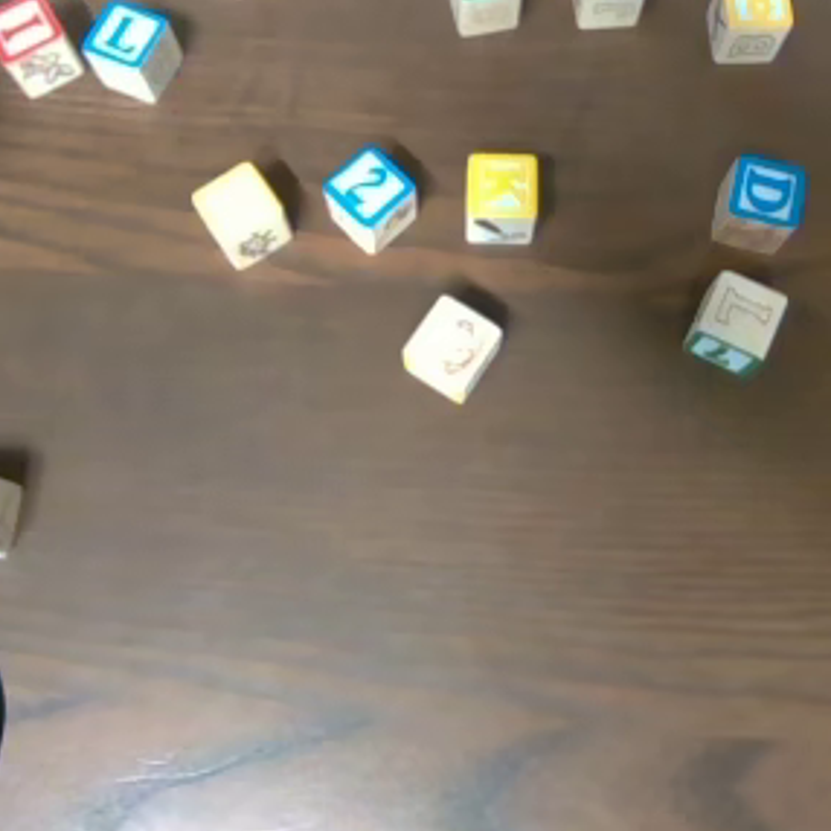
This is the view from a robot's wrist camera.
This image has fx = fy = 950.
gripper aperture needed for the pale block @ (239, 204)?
31 mm
